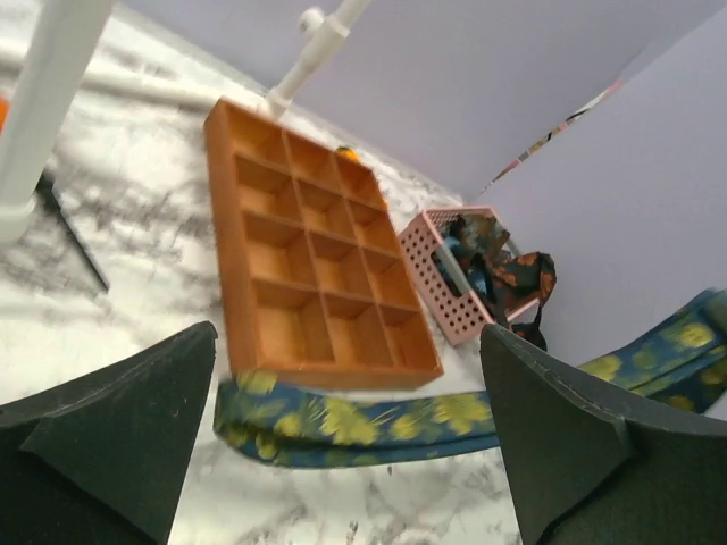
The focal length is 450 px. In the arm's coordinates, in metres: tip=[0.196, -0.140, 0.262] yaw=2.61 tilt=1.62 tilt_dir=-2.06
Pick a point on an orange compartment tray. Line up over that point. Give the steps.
Orange compartment tray: at (322, 303)
Spot straight below the gripper: (100, 508)
Error right in the picture ~ 0.124 m
Error up in the picture ~ 0.211 m
Picture right, in the arm's axes = (cos(yaw), sin(yaw)) = (cos(2.61), sin(2.61)) = (-0.862, 0.507)
Picture up, in the arm's axes = (-sin(yaw), cos(yaw)) = (-0.507, -0.862)
Move = error right * picture right + error up * picture up = 0.124 * (-0.862, 0.507) + 0.211 * (-0.507, -0.862) = (-0.214, -0.119) m
Goal = tip + move = (0.196, -0.140) + (-0.214, -0.119) = (-0.018, -0.259) m
Distance to move = sqrt((-0.214)**2 + (-0.119)**2) = 0.245 m
Lined up already (within 0.02 m)? 0.245 >= 0.02, so no
